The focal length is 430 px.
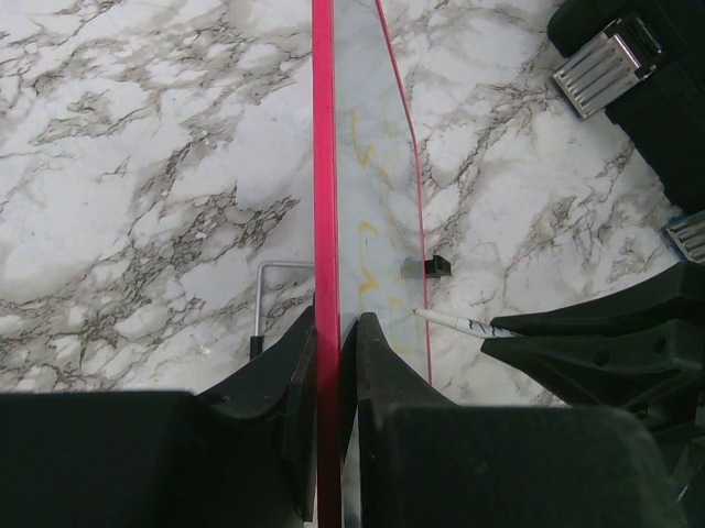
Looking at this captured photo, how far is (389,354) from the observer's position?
102mm

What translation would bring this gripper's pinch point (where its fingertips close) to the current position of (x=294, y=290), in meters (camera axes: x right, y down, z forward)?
(-0.047, 0.000, 0.229)

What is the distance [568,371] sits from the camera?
9.70 inches

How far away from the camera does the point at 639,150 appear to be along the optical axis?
513mm

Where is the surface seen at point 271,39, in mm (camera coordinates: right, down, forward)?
(-82, -226, 420)

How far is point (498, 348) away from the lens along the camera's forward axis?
26.9 cm

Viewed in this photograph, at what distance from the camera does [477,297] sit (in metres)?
0.42

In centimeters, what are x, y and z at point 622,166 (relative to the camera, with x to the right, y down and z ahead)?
(31.5, -12.1, 50.3)

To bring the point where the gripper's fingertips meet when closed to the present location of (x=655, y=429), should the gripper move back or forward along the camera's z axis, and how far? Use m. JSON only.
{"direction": "forward", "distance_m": 0.071}

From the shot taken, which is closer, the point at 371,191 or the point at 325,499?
the point at 325,499

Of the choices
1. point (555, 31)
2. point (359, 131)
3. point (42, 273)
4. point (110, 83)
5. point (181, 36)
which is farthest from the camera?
point (555, 31)

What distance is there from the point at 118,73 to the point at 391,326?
347mm

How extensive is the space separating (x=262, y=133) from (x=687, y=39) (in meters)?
0.40

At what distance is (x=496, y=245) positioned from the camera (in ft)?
1.44

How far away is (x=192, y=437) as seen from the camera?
0.136 ft

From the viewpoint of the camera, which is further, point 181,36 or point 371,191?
point 181,36

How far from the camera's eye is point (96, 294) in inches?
13.33

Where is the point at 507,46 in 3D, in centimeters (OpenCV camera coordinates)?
(17.6, -25.8, 49.4)

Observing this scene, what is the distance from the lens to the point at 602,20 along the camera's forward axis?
1.431ft

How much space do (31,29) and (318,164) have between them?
39.9cm

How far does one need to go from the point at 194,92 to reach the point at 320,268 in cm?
34.3

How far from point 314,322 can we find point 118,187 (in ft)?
1.01

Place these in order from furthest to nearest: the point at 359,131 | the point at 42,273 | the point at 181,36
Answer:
the point at 181,36 → the point at 42,273 → the point at 359,131

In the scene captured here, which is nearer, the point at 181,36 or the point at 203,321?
the point at 203,321

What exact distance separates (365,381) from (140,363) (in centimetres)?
30.8

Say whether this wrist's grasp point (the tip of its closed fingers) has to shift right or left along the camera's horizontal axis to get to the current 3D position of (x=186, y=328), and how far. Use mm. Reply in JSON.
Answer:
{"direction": "left", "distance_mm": 131}

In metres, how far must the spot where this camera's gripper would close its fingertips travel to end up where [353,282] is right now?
0.02
